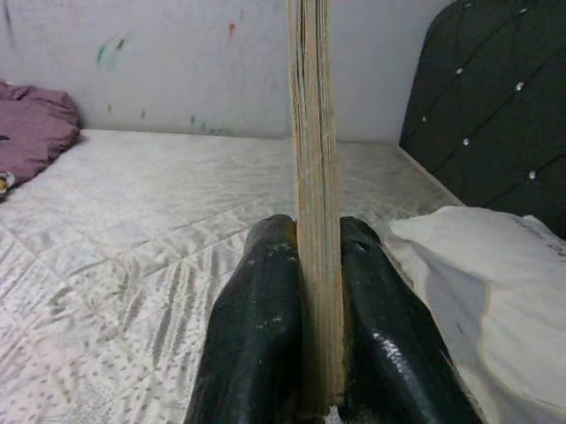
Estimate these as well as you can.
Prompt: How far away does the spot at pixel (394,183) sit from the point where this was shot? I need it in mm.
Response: 1133

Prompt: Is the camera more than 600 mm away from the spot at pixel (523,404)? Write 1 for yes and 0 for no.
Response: 0

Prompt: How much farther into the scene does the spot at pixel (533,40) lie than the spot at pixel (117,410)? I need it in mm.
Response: 377

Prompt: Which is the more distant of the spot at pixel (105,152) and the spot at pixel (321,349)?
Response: spot at pixel (105,152)

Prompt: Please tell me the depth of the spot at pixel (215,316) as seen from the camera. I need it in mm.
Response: 64

